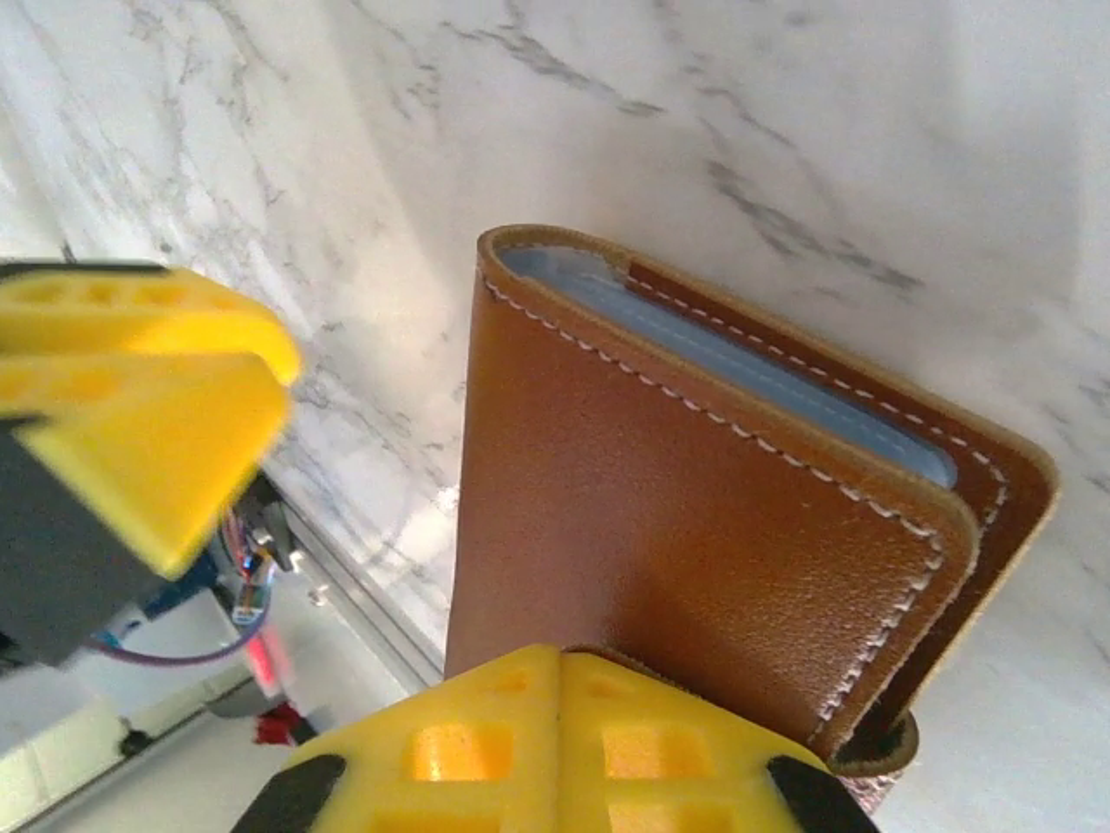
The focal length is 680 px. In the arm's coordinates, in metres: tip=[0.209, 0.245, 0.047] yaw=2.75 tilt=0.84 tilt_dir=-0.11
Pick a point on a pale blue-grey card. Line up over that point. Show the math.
Pale blue-grey card: at (786, 386)
Spot straight below the gripper: (602, 649)
Error right in the image ≈ 0.009 m
Error up in the image ≈ 0.041 m
Image right, in the arm's axes = (cos(yaw), sin(yaw)) = (cos(2.75), sin(2.75)) = (-0.924, 0.382)
Image up, in the arm's axes = (-sin(yaw), cos(yaw)) = (-0.382, -0.924)
Move = error right × image right + error up × image up = 0.009 × (-0.924, 0.382) + 0.041 × (-0.382, -0.924) = (-0.024, -0.034) m
Target = tip + move = (0.209, 0.245) + (-0.024, -0.034) = (0.185, 0.211) m
Length of the move = √((-0.024)² + (-0.034)²) = 0.042 m
Lined up before moving (within 0.02 m)? 0.042 ≥ 0.02, so no
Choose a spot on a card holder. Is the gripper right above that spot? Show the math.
Card holder: at (694, 537)
Spot straight below the gripper: (602, 649)
Error right in the image ≈ 0.010 m
Error up in the image ≈ 0.027 m
Image right, in the arm's axes = (cos(yaw), sin(yaw)) = (cos(2.75), sin(2.75)) = (-0.924, 0.382)
Image up, in the arm's axes = (-sin(yaw), cos(yaw)) = (-0.382, -0.924)
Move = error right × image right + error up × image up = 0.010 × (-0.924, 0.382) + 0.027 × (-0.382, -0.924) = (-0.020, -0.021) m
Target = tip + move = (0.209, 0.245) + (-0.020, -0.021) = (0.189, 0.224) m
Length of the move = √((-0.020)² + (-0.021)²) = 0.029 m
Lined up (within 0.02 m)? 0.029 ≥ 0.02, so no
